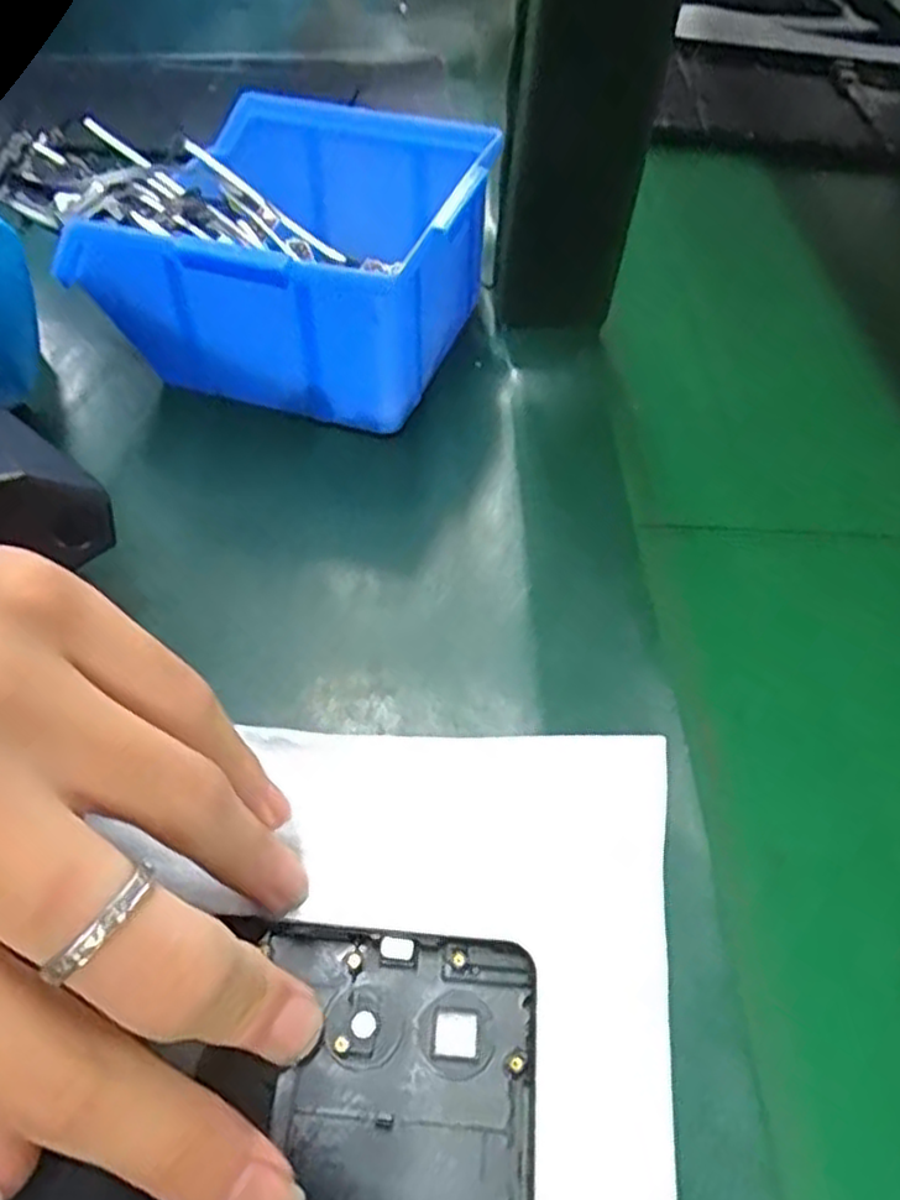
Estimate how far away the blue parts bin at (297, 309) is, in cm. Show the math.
Edges: (59, 235), (479, 298)
Real span ≈ 16.8 cm
Span in the image = √((479 - 59)² + (298 - 235)²) = 425 px
Focal length ≈ 830 px
Distance from the camera = focal length × real span / span in the image = 830 × 16.8 / 425 = 32.8 cm
